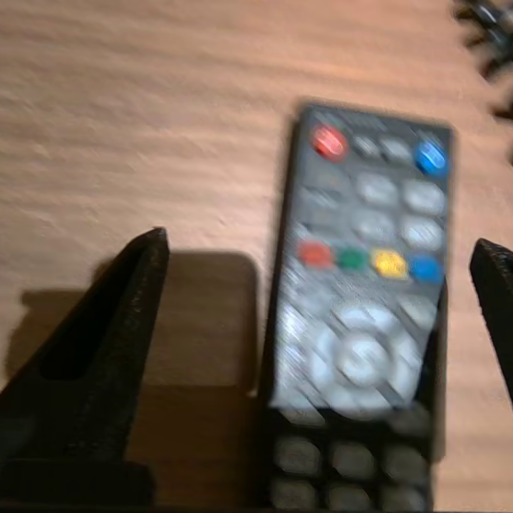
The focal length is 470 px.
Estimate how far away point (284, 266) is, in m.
0.12
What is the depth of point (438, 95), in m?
0.15
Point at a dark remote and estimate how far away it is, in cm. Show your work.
Pixel: (352, 389)
Opposite edges: (270, 306), (445, 311)
Apparent size = sqrt((445 - 270)^2 + (311 - 306)^2) = 175 px
Real size ≈ 4.6 cm
Depth = focal length * real size / apparent size = 470 * 4.6 / 175 = 12.4 cm
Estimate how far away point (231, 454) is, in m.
0.13
